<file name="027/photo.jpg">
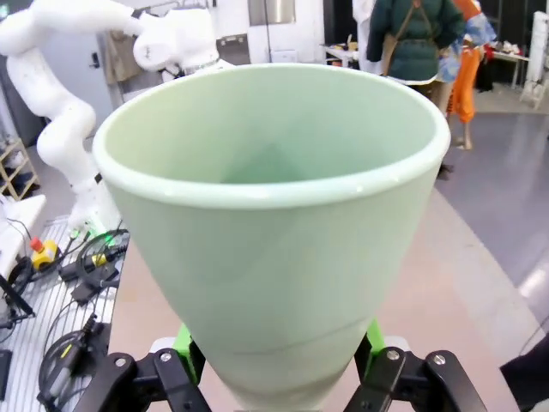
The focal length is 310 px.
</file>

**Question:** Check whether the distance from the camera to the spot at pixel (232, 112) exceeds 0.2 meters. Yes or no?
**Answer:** no

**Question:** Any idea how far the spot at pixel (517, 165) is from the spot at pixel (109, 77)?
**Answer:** Roughly 4.59 meters in a straight line.

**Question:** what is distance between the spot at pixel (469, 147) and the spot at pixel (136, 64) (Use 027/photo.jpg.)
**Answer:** Close to 3.92 meters.

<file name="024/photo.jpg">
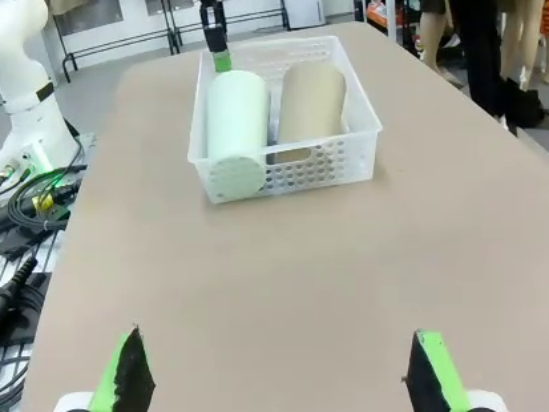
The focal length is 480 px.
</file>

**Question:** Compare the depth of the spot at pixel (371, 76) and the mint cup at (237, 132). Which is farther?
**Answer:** The farther one is the spot at pixel (371, 76).

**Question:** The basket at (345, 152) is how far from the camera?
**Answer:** Roughly 0.52 meters from the viewpoint.

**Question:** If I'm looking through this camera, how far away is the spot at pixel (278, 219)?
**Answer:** That's 0.52 meters.

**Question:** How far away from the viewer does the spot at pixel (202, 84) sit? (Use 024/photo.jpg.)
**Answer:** Roughly 0.64 meters from the viewpoint.

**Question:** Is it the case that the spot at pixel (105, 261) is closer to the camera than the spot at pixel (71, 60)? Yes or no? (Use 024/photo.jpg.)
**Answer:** yes

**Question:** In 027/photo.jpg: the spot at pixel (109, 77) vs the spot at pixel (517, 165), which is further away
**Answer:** That's the spot at pixel (109, 77).

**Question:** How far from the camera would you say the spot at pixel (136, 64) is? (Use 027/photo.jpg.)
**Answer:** Estimated at 3.37 meters.

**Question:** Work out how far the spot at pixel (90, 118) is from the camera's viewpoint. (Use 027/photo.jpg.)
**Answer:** About 0.74 meters.

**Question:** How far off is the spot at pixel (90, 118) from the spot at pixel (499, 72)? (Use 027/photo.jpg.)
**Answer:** About 5.91 meters, straight-line.

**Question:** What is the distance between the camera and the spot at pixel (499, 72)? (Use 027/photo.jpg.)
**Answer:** About 3.97 meters.

